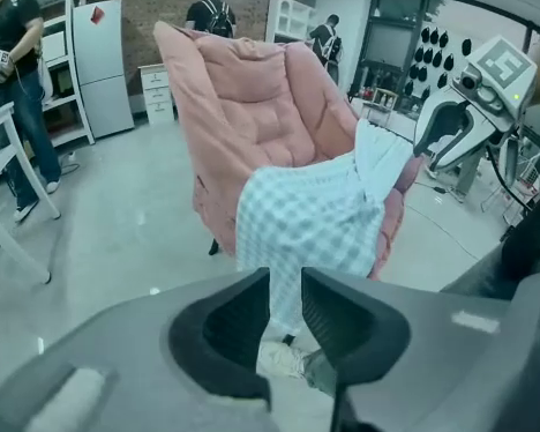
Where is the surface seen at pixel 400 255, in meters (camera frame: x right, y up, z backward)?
(0.788, -0.274, -0.913)

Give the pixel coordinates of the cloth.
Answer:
(307,221)

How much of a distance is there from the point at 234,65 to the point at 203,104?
259 millimetres

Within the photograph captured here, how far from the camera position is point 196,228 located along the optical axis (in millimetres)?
949

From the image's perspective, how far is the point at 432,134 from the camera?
0.168 meters

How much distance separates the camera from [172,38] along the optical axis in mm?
240

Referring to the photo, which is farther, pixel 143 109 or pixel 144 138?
pixel 143 109

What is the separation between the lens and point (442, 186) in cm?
144.5

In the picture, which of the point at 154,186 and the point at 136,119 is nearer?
the point at 154,186

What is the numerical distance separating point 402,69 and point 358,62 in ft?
2.795

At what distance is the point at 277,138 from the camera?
0.579m

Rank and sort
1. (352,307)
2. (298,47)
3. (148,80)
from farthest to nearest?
(148,80), (298,47), (352,307)

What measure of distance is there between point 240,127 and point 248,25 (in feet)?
10.053

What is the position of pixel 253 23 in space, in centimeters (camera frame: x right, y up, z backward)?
(-34.2, 307.6, -178.2)

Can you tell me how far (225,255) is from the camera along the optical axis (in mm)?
859

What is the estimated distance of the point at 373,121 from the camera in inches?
91.57

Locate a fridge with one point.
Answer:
(100, 66)

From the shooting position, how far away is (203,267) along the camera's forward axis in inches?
31.80

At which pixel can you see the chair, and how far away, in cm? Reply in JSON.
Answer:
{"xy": [255, 101], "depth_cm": 50.3}

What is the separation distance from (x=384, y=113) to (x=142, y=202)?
324.4 cm
